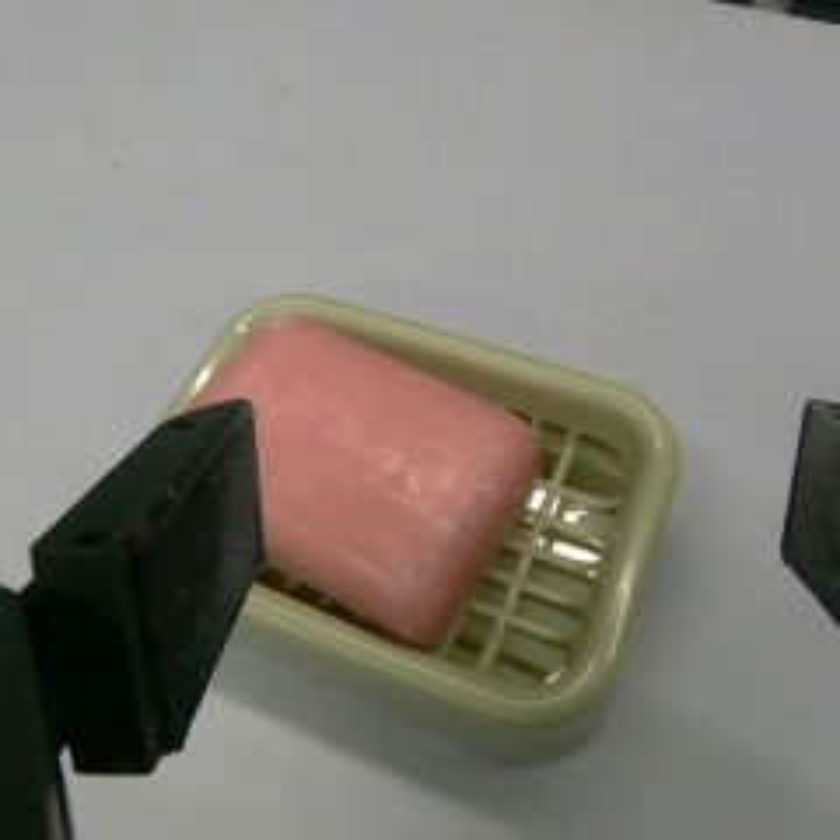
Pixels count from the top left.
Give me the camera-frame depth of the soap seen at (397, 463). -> 16.3 centimeters from the camera.
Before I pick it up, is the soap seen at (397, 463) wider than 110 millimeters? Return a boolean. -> False
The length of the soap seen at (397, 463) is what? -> Looks like 7.6 centimeters.
